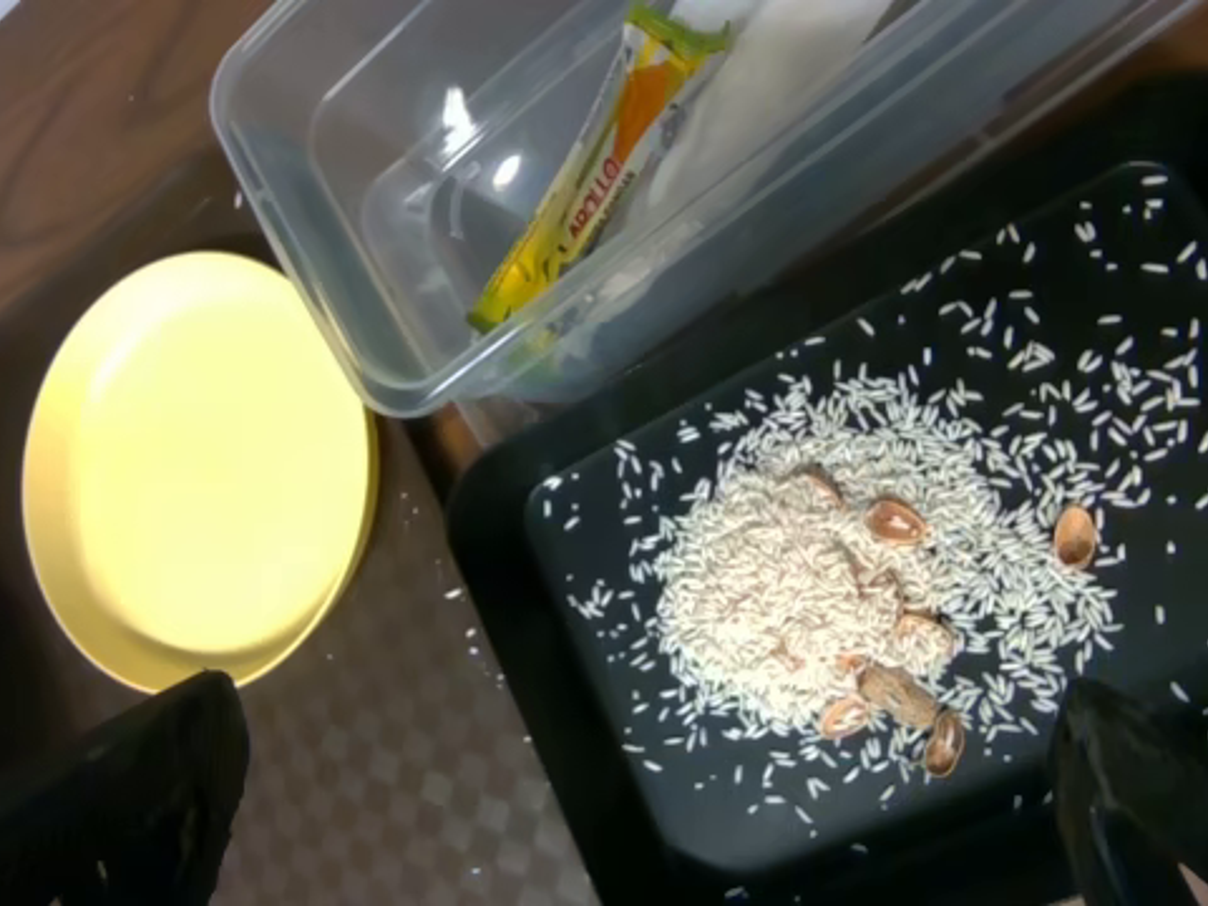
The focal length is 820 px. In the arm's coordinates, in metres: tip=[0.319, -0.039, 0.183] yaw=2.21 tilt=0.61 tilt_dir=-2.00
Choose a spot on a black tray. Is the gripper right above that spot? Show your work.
Black tray: at (1194, 124)
Spot straight below the gripper: (818, 605)
Gap right in the image ≈ 0.114 m
Gap up in the image ≈ 0.145 m
Image right, in the arm's axes = (cos(yaw), sin(yaw)) = (cos(2.21), sin(2.21)) = (-0.597, 0.803)
Image up, in the arm's axes = (-sin(yaw), cos(yaw)) = (-0.803, -0.597)
Move = gap right × image right + gap up × image up = 0.114 × (-0.597, 0.803) + 0.145 × (-0.803, -0.597) = (-0.184, 0.005) m
Goal = tip + move = (0.319, -0.039) + (-0.184, 0.005) = (0.135, -0.034) m
Length of the move = √((-0.184)² + 0.005²) = 0.184 m
Lined up (within 0.02 m)? 0.184 ≥ 0.02, so no
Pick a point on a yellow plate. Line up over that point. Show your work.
Yellow plate: at (200, 451)
Spot straight below the gripper: (818, 605)
Gap right in the image ≈ -0.264 m
Gap up in the image ≈ 0.058 m
Image right, in the arm's axes = (cos(yaw), sin(yaw)) = (cos(2.21), sin(2.21)) = (-0.597, 0.803)
Image up, in the arm's axes = (-sin(yaw), cos(yaw)) = (-0.803, -0.597)
Move = gap right × image right + gap up × image up = -0.264 × (-0.597, 0.803) + 0.058 × (-0.803, -0.597) = (0.111, -0.247) m
Goal = tip + move = (0.319, -0.039) + (0.111, -0.247) = (0.430, -0.286) m
Length of the move = √(0.111² + (-0.247)²) = 0.271 m
Lined up already (within 0.02 m)? 0.271 ≥ 0.02, so no
